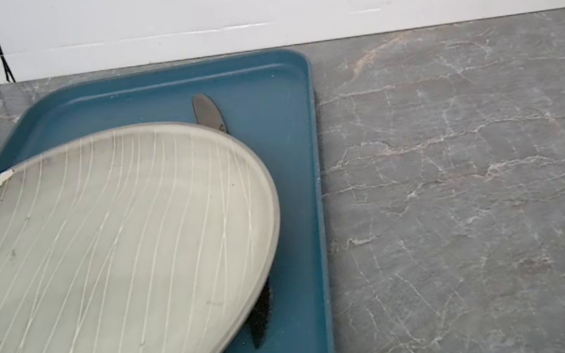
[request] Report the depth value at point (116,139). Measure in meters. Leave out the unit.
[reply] 0.328
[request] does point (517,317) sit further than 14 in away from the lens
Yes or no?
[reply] No.
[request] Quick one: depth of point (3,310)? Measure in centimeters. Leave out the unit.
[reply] 26.1
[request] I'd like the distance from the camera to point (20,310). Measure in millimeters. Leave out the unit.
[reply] 258
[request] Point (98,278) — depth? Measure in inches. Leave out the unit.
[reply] 10.3
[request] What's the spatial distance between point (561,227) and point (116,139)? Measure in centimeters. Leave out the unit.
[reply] 27.3
